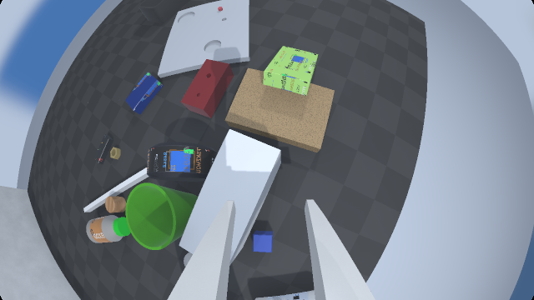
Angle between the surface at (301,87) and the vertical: 24°
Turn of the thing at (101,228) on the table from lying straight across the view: 17°
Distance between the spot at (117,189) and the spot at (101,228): 3 inches
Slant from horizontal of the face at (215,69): 0°
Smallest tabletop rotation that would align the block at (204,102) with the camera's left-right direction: 68°
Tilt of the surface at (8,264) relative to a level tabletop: 90°
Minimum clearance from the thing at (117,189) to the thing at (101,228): 1 inch
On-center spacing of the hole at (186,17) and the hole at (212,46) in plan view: 5 inches
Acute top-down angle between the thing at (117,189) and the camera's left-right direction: 26°
